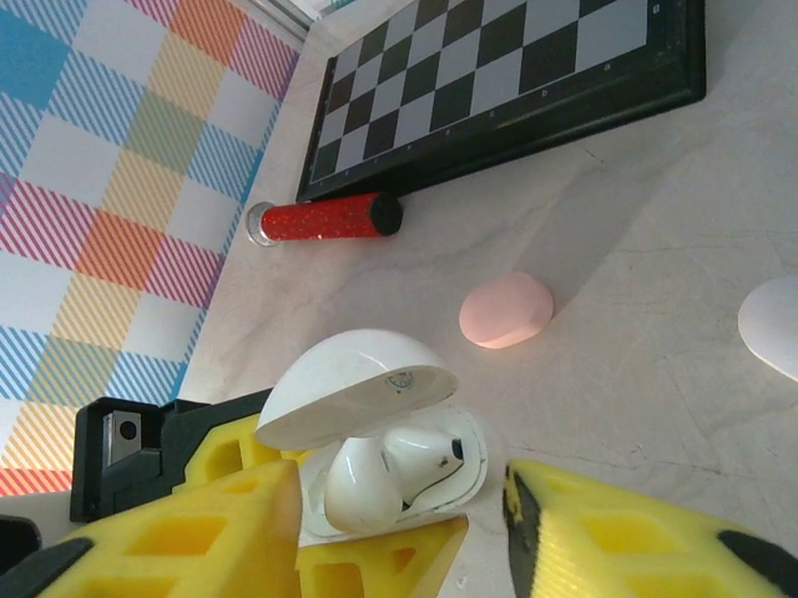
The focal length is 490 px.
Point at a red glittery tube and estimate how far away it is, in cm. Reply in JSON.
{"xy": [327, 218], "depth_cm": 45.6}
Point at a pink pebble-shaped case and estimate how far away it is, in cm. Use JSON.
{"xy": [506, 309], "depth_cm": 30.1}
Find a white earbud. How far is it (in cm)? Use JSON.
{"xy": [380, 480], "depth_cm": 10.4}
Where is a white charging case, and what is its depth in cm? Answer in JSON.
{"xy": [355, 380], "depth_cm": 9.5}
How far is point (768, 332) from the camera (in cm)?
20.3
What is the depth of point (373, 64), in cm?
47.4
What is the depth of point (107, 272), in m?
0.656
